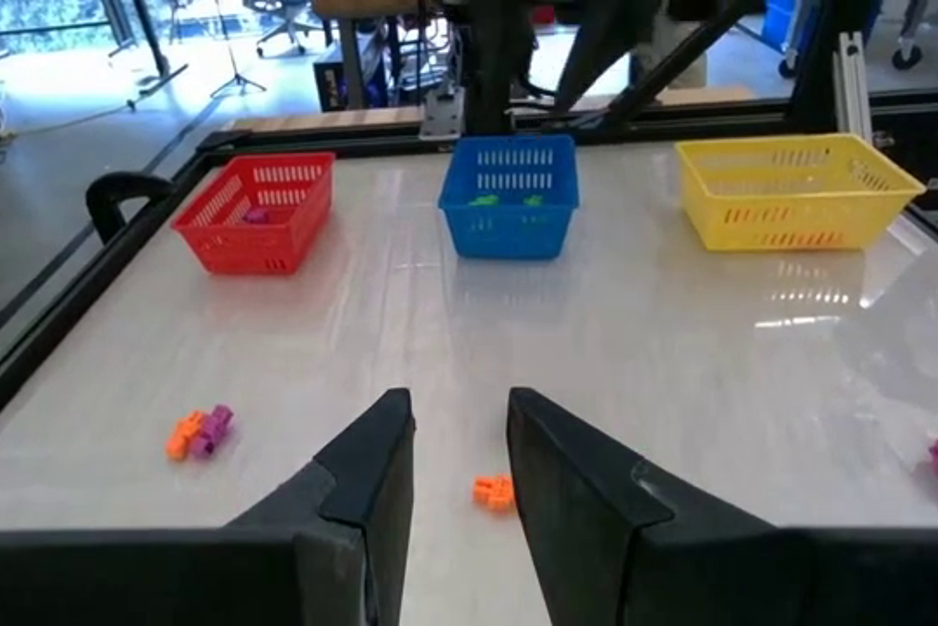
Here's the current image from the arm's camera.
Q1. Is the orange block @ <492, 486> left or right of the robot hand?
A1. Right

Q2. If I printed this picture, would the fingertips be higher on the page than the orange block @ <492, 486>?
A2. Yes

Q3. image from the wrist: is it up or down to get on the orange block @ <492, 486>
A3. Down

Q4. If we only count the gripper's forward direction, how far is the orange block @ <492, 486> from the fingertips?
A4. 166 mm

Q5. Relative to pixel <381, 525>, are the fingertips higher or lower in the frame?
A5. Higher

